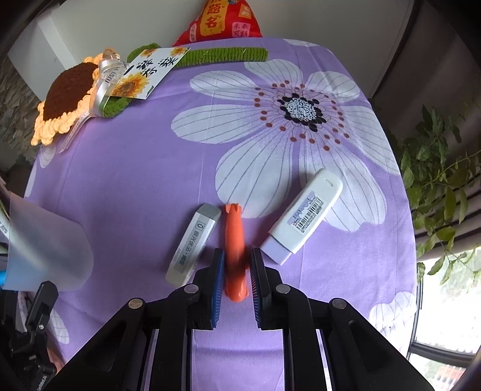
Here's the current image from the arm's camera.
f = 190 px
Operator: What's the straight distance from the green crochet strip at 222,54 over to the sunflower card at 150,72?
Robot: 9.8 cm
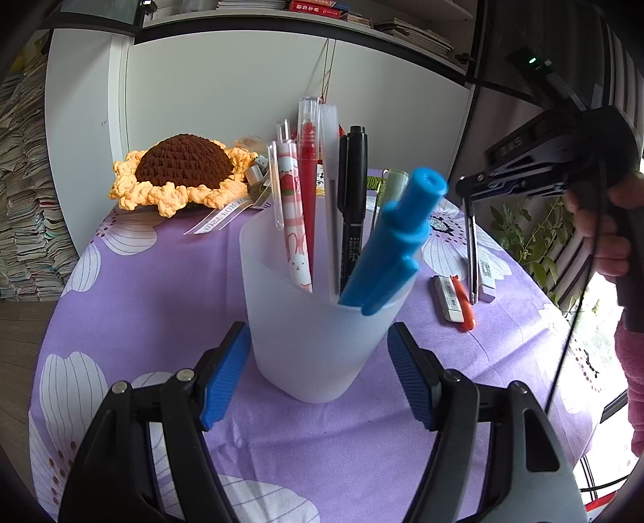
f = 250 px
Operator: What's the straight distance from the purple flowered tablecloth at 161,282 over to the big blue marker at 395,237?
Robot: 20.0 cm
